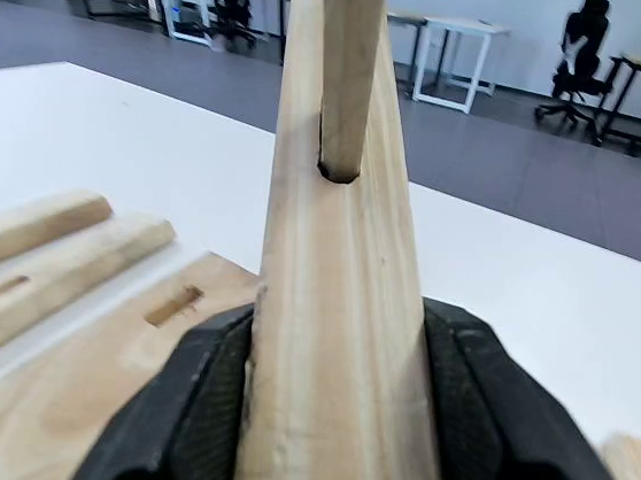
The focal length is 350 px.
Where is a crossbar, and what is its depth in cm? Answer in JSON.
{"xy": [349, 59], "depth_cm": 7.0}
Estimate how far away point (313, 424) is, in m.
0.069
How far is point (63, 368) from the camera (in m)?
0.189
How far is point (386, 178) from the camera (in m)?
0.104
